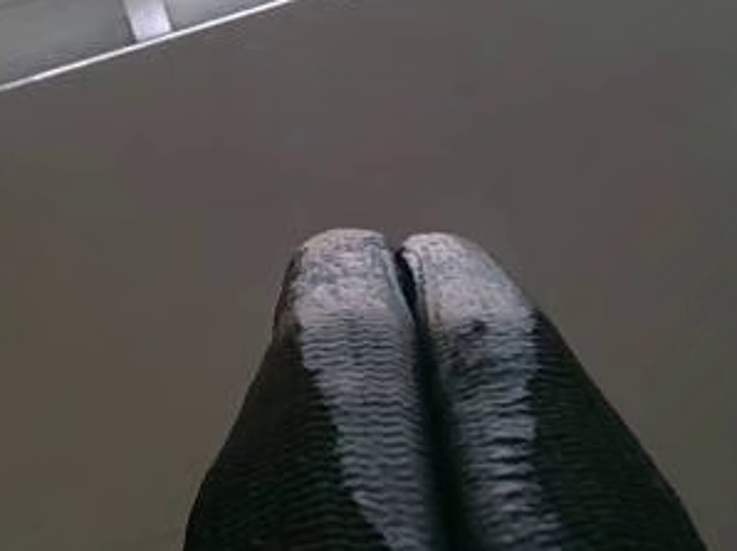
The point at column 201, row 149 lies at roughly 444 mm from the camera.
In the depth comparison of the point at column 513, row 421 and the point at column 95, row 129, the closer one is the point at column 513, row 421.
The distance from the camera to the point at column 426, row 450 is 68 mm.
